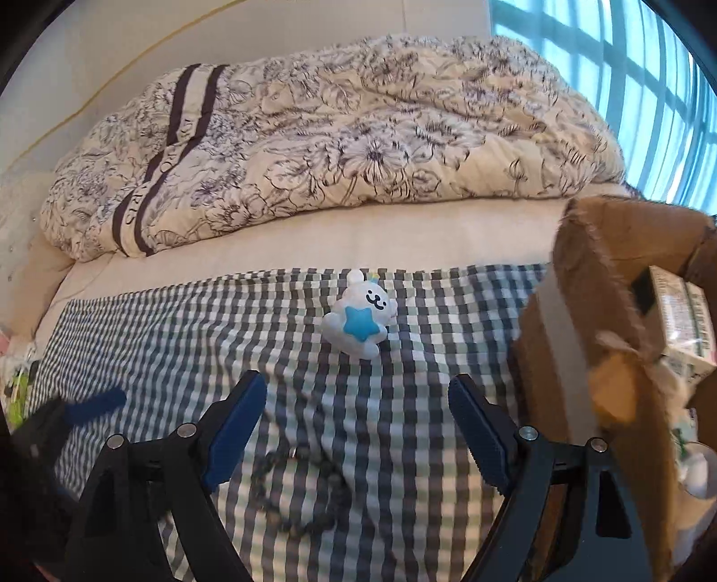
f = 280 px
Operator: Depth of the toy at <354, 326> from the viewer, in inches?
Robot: 8.0 inches.
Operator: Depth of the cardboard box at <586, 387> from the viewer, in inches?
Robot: 3.4 inches.
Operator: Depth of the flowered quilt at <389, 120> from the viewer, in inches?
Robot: 14.7 inches.
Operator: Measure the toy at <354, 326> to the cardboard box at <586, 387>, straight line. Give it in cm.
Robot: It comes to 15.7 centimetres.
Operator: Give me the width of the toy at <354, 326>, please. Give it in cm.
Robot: 4.5 centimetres
